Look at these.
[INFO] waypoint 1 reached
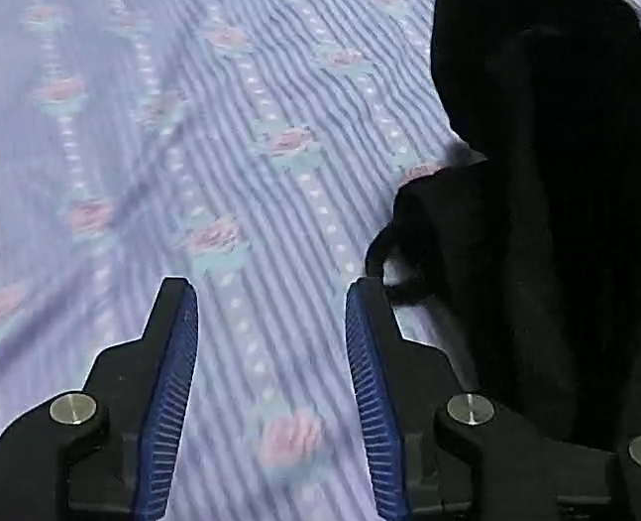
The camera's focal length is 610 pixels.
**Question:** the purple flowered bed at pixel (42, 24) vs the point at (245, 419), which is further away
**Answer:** The purple flowered bed at pixel (42, 24) is deeper.

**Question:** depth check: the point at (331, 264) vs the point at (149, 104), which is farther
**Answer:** The point at (149, 104) is deeper.

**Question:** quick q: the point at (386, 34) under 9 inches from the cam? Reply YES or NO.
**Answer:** NO.

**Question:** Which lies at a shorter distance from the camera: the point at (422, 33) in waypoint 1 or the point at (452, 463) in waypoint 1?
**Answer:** I'd say the point at (452, 463) in waypoint 1.

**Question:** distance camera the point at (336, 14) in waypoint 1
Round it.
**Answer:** Close to 14 inches.

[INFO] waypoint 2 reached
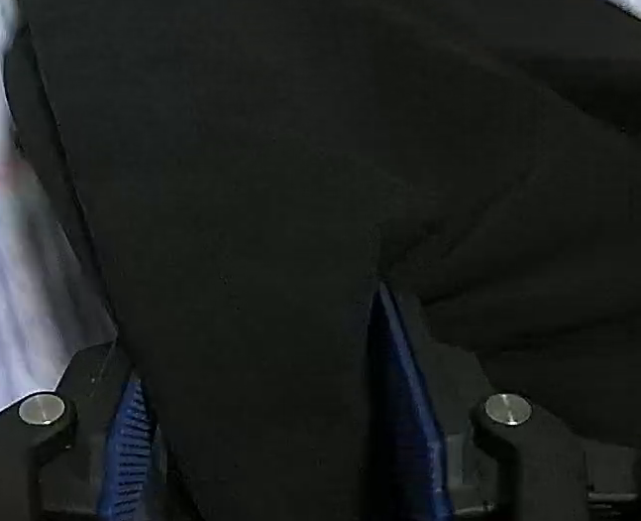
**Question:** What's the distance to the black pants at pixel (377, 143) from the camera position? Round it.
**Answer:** About 6 inches from the camera.

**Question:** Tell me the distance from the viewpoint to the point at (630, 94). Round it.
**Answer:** Estimated at 7 inches.

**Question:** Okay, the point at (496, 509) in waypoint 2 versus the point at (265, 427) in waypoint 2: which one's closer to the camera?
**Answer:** The point at (496, 509) in waypoint 2, I think.

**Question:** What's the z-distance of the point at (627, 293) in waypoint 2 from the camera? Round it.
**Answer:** Depth: 6 inches.

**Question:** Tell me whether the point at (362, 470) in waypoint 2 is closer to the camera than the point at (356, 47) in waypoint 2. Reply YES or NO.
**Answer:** YES.

